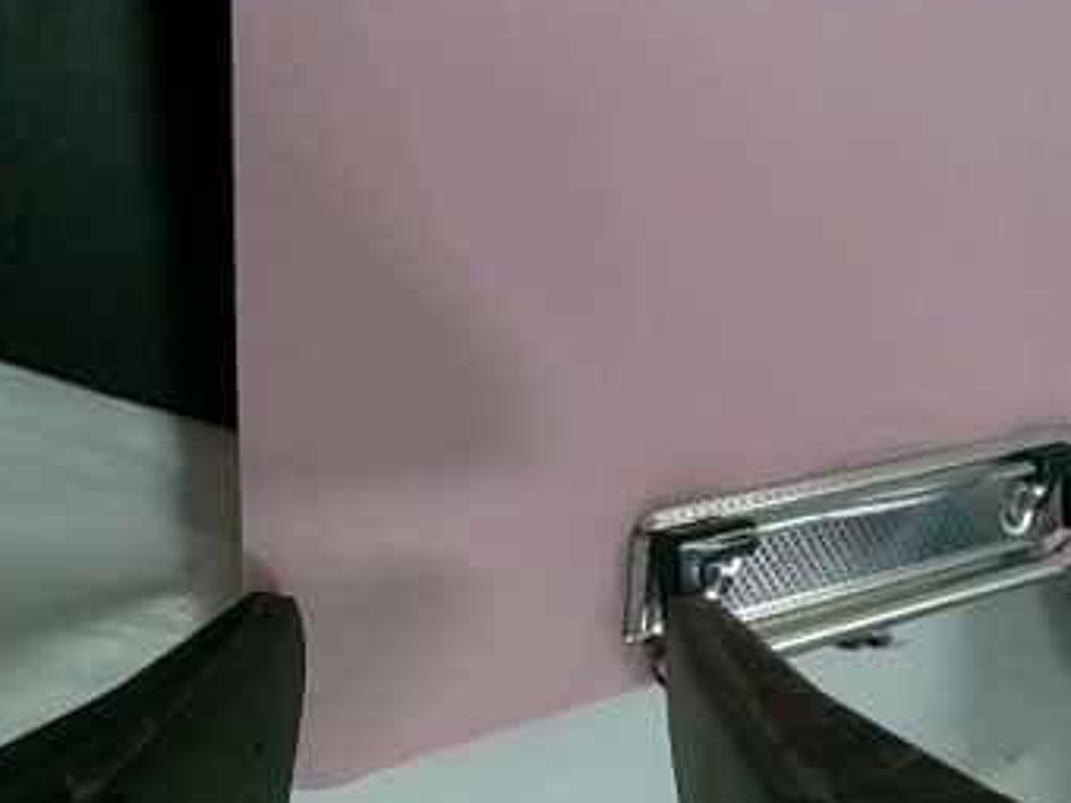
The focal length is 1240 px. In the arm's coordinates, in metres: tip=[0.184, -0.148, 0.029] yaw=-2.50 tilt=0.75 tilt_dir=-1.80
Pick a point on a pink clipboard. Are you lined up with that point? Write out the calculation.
Pink clipboard: at (767, 96)
Spot straight below the gripper: (400, 557)
Offset right in the image ≈ 0.055 m
Offset up in the image ≈ 0.055 m
Image right, in the arm's axes = (cos(yaw), sin(yaw)) = (cos(-2.50), sin(-2.50)) = (-0.801, -0.598)
Image up, in the arm's axes = (-sin(yaw), cos(yaw)) = (0.598, -0.801)
Move = offset right × image right + offset up × image up = 0.055 × (-0.801, -0.598) + 0.055 × (0.598, -0.801) = (-0.011, -0.077) m
New position = tip + move = (0.184, -0.148) + (-0.011, -0.077) = (0.173, -0.225) m
Distance to move = √((-0.011)² + (-0.077)²) = 0.078 m
Lined up (within 0.02 m)? 0.078 ≥ 0.02, so no
